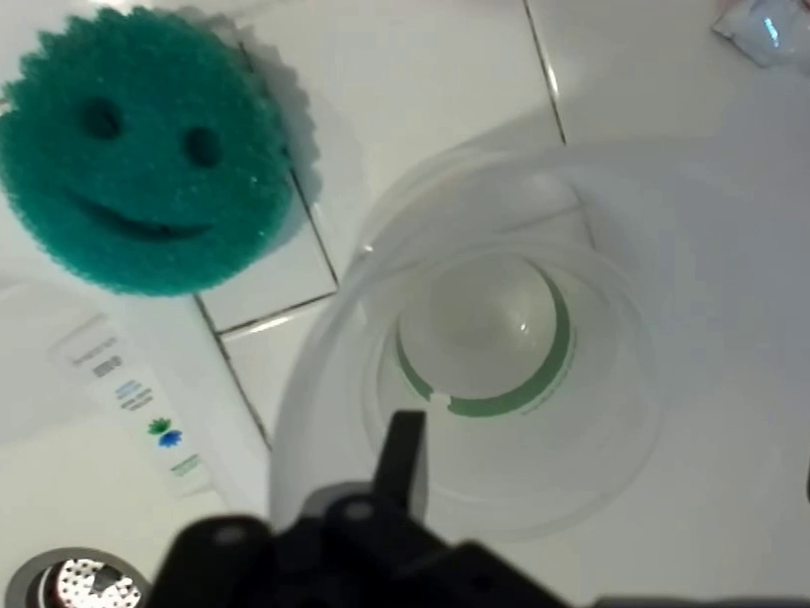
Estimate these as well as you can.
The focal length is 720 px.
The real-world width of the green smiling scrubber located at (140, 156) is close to 4 inches.
